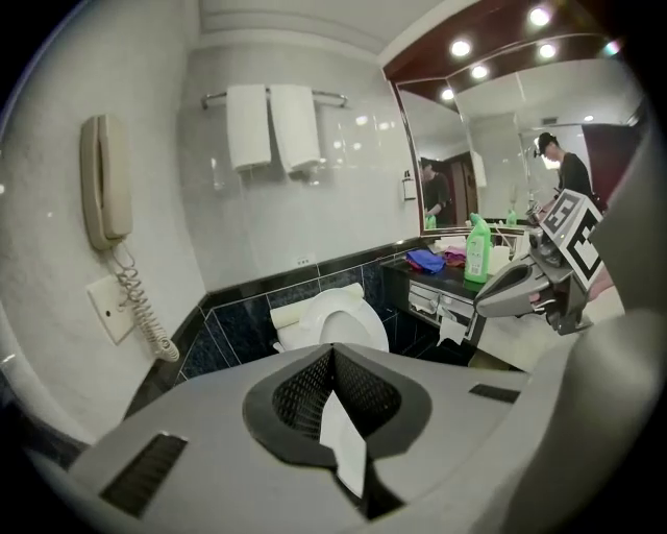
i need the depth for the spot at (x=296, y=158)
[centimeters] Tell me briefly.
Around 46.1 centimetres.

What's the camera depth reading for the spot at (x=277, y=269)? [centimeters] Tell me briefly.
Looks like 61.4 centimetres.

Depth of the spot at (x=246, y=263) from the viewer? [centimeters] Tell me briefly.
Estimated at 55.8 centimetres.

Which of these two is further from the camera: the spot at (x=397, y=160), the spot at (x=279, y=246)? Tell me briefly.
The spot at (x=397, y=160), it's more distant.

need distance the spot at (x=246, y=263) to the spot at (x=277, y=269)
[centimeters] Tell me briefly.
I'd say 12.4 centimetres.

In the actual world, the spot at (x=196, y=286) is how far from the spot at (x=296, y=158)? [centimeters] Tell me briefly.
Close to 55.6 centimetres.

How far back from the lens is the spot at (x=196, y=286)? [centimeters] Tell me briefly.
Approximately 44.2 centimetres.

how far is the spot at (x=279, y=246) from the spot at (x=312, y=141) in real life
[centimeters] Tell me briefly.
Close to 41.1 centimetres.

